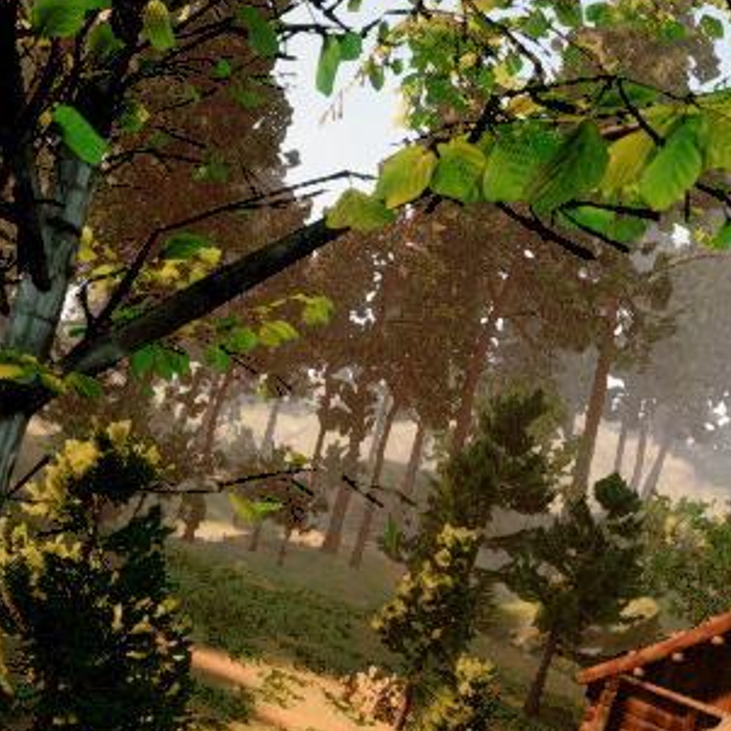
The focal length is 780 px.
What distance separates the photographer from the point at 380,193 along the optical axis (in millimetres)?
3455

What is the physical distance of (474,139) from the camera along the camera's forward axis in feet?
10.5

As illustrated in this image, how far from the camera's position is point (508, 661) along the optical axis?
38.7m

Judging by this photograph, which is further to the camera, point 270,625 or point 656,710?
point 270,625

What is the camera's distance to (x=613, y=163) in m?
2.72

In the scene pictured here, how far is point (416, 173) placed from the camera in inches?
126

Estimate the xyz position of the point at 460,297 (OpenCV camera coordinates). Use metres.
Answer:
(5.94, -4.11, 54.35)

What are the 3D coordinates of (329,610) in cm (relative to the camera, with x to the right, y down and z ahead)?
(-165, 1064, 3231)

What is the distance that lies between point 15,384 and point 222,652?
69.1 feet

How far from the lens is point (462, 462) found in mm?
32349

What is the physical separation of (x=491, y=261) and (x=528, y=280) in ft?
12.8

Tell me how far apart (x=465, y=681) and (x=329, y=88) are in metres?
15.5

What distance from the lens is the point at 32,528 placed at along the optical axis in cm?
2840

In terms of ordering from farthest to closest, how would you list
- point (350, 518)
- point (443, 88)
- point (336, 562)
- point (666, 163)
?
point (350, 518)
point (336, 562)
point (443, 88)
point (666, 163)

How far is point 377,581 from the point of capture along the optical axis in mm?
48683

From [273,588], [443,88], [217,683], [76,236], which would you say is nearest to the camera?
[76,236]

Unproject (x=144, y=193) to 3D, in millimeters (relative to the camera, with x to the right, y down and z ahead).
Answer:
(-11481, -8553, 40110)

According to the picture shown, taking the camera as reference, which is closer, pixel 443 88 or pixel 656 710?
pixel 443 88

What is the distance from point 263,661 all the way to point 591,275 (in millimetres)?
61812

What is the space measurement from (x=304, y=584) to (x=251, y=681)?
19210 mm

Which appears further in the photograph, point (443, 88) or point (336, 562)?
point (336, 562)

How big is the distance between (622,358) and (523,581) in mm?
39690

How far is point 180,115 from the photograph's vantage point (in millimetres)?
34464
